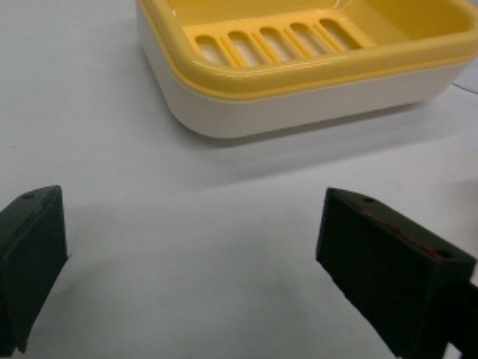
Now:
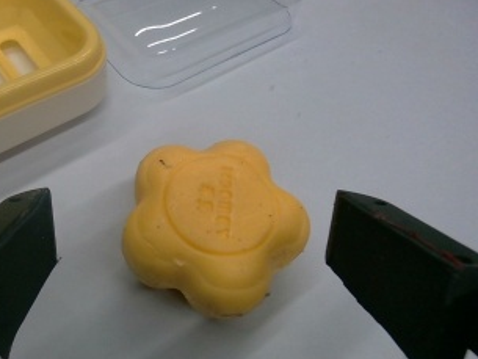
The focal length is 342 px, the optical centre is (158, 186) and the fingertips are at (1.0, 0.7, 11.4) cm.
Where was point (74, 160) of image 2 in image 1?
[403, 146]
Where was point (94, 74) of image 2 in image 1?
[466, 60]
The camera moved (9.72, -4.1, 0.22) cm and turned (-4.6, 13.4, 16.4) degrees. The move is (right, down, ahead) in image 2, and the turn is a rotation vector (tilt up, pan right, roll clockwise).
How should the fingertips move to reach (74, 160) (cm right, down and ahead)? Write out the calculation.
Same point in image 1: (403, 146)
Lens distortion: small
Corrected for the turn = (403, 146) rotated by (4.6, -13.4, -16.4) degrees = (280, 74)
Parallax in x = 280 − 74 = 206 px
Pixels from centre = 280 − 158 = 122 px
Depth = (focal length × move right − pixels from centre × move ahead) ÷ parallax = (342 × 9.72 − 122 × 0.22) ÷ 206 = (3324.24 − 26.84) ÷ 206 = 3297.4 ÷ 206 = 16.0 cm
Right of the camera = (x − centre x) × depth ÷ focal length = (74 − 158) × 16.0 ÷ 342 = -3.9 cm
Down from the camera = (y − centre y) × depth ÷ focal length = (160 − 186) × 16.0 ÷ 342 = -1.2 cm
From the fingertips = (right, down, depth) − fingertips = (-3.9, -1.2, 16.0) − (1.0, 0.7, 11.4) = (-4.9, -1.9, 4.6) cm
Is that point where the fingertips would close? no
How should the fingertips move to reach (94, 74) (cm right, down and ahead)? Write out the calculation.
Same point in image 1: (466, 60)
Lens distortion: small
Corrected for the turn = (466, 60) rotated by (4.6, -13.4, -16.4) degrees = (310, -14)
Parallax in x = 310 − 94 = 216 px
Pixels from centre = 310 − 158 = 152 px
Depth = (focal length × move right − pixels from centre × move ahead) ÷ parallax = (342 × 9.72 − 152 × 0.22) ÷ 216 = (3324.24 − 33.44) ÷ 216 = 3290.8 ÷ 216 = 15.2 cm
Right of the camera = (x − centre x) × depth ÷ focal length = (94 − 158) × 15.2 ÷ 342 = -2.8 cm
Down from the camera = (y − centre y) × depth ÷ focal length = (74 − 186) × 15.2 ÷ 342 = -5.0 cm
From the fingertips = (right, down, depth) − fingertips = (-2.8, -5.0, 15.2) − (1.0, 0.7, 11.4) = (-3.8, -5.7, 3.8) cm
Is that point where the fingertips would close? no
